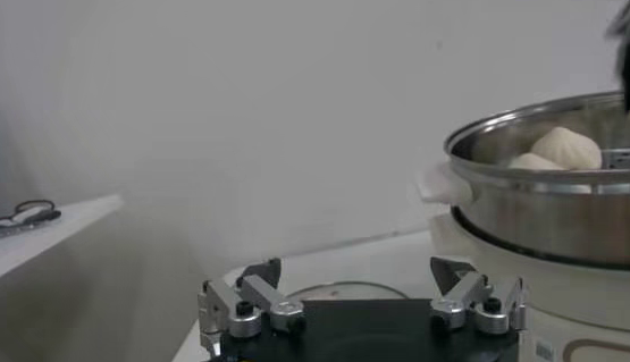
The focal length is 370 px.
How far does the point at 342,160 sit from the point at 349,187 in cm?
5.4

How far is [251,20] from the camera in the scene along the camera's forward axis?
0.623m

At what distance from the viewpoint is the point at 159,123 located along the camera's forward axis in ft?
2.260

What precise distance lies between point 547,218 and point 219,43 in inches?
22.21

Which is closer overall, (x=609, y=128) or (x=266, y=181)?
(x=609, y=128)

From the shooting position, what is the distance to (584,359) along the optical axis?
283mm

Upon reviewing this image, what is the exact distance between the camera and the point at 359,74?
2.078 ft

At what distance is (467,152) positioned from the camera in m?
0.425

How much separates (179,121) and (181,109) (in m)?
0.023

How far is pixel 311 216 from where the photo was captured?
71.9 centimetres

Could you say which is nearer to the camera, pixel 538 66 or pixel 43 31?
pixel 538 66

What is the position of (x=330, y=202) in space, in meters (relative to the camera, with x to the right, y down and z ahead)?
(0.031, 0.041, 0.708)

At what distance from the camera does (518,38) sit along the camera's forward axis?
592 mm

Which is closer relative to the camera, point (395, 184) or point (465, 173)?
point (465, 173)

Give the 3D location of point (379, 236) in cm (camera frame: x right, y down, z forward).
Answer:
(12.5, 10.7, 71.5)

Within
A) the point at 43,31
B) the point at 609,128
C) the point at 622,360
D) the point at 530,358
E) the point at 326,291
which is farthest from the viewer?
the point at 43,31

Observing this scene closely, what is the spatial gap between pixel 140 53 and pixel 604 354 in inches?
29.01

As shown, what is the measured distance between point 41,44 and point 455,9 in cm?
70.5

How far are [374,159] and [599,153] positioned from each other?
0.350 m

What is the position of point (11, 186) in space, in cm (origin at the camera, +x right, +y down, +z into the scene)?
(-58.5, 1.1, 75.1)

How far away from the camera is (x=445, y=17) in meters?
0.593

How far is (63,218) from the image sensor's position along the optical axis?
56.7 centimetres

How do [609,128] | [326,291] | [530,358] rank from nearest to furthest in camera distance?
[530,358] → [609,128] → [326,291]
